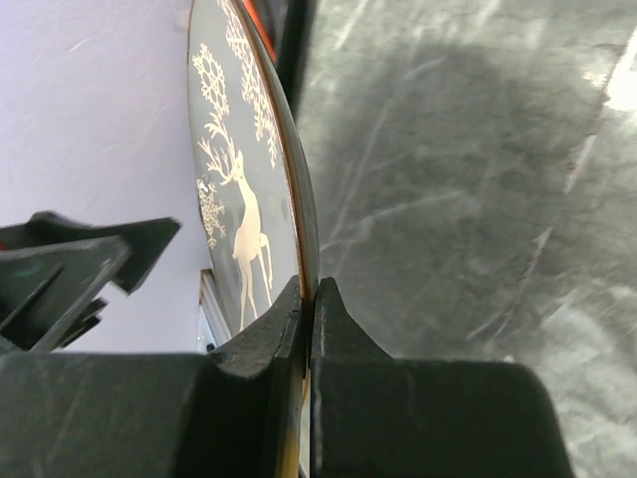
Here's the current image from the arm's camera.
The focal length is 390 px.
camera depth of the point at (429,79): 20.3 centimeters
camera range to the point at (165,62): 53.3 centimeters
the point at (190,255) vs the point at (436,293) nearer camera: the point at (436,293)
